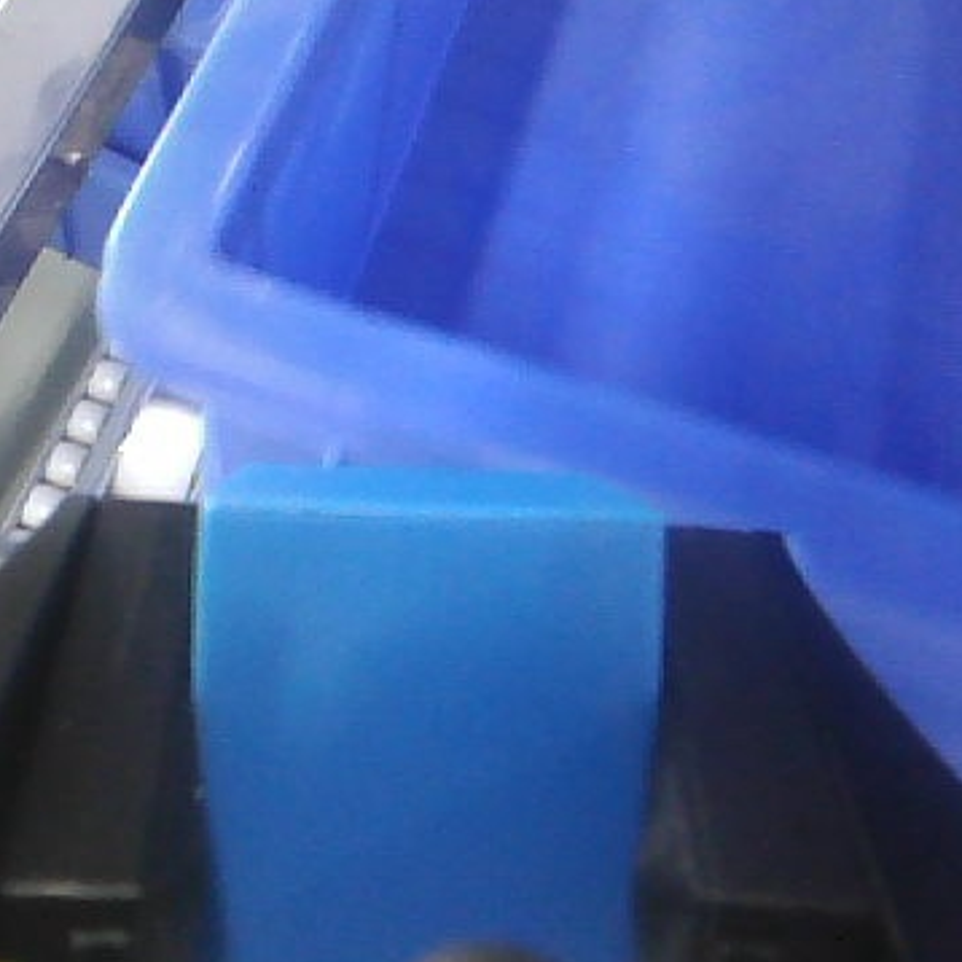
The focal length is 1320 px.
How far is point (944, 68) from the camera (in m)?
0.51
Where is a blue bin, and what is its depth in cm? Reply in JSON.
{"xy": [751, 127], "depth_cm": 48.0}
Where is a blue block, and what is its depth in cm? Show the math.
Location: (428, 643)
Edge pixels: (419, 956), (433, 472)
Apparent span = √((433 - 419)² + (956 - 472)²) = 484 px
Real span ≈ 3.6 cm
Distance = focal length · real span / apparent span = 1320 · 3.6 / 484 = 9.8 cm
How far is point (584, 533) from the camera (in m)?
0.10
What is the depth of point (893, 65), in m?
0.51
